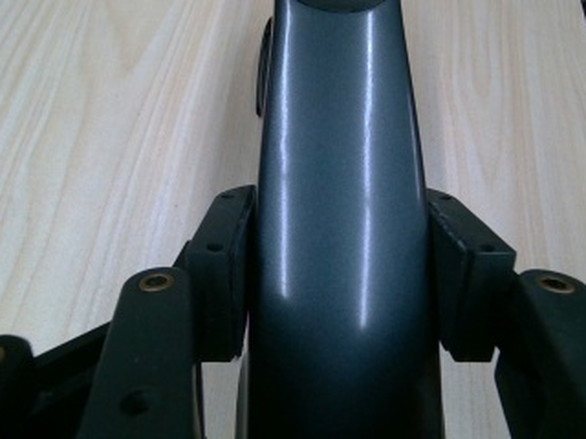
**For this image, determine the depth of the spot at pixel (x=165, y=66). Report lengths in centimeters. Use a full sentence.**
Seen from the camera, the spot at pixel (x=165, y=66) lies at a depth of 20.0 centimeters.

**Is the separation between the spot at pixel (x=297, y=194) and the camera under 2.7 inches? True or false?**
false

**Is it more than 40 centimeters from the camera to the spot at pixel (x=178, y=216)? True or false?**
false

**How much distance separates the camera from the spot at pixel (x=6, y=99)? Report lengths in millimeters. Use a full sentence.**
The distance from the camera to the spot at pixel (x=6, y=99) is 191 millimeters.

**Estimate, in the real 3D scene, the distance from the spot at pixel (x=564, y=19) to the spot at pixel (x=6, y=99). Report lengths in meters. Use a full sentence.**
The spot at pixel (x=564, y=19) and the spot at pixel (x=6, y=99) are 0.296 meters apart.

